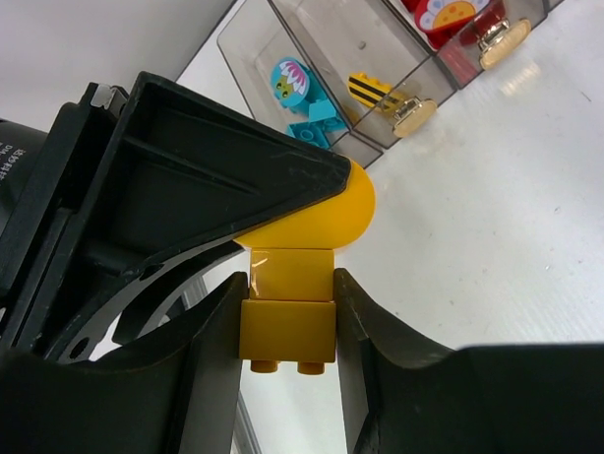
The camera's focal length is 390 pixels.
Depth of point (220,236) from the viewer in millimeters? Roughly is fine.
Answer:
132 mm
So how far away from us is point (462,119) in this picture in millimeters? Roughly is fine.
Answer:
323 mm
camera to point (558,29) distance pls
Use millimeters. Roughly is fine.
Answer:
286 mm
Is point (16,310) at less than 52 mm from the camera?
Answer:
No
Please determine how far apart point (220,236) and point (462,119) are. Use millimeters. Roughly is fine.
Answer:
267 mm
